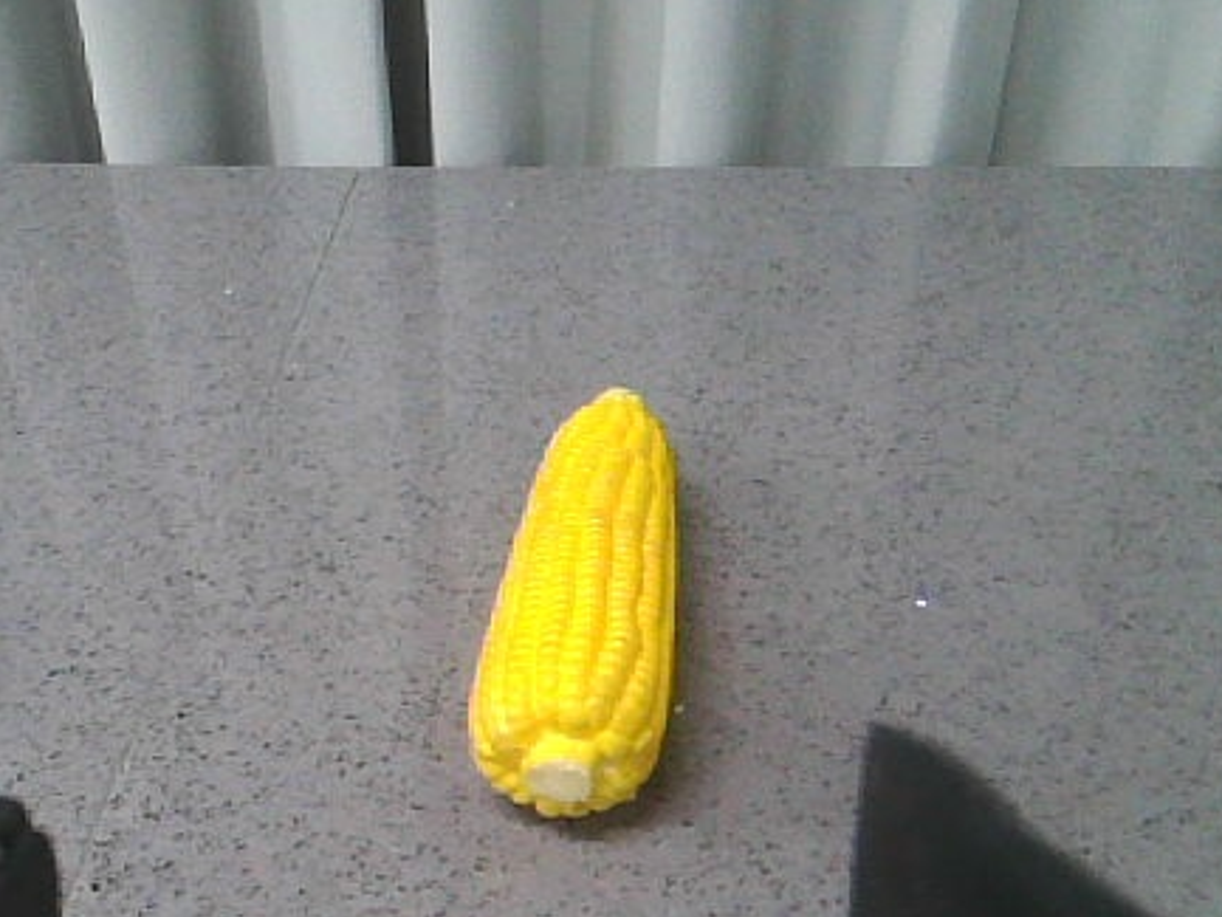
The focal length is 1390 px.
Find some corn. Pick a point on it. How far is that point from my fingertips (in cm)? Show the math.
Where the fingertips would meet: pixel (472, 887), depth ≈ 11.7 cm
Corn: pixel (574, 667), depth ≈ 34.6 cm
Ahead = object depth − fingertip depth = 34.6 − 11.7 = 22.9 cm
Right of the fingertips ≈ 3.1 cm
Down from the fingertips ≈ 0.8 cm
Straight-line distance = √(ahead² + right² + down²) = √(22.9² + 3.1² + 0.8²) = 23.1 cm
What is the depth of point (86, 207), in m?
0.696
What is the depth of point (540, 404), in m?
0.529
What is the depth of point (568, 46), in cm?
69.3
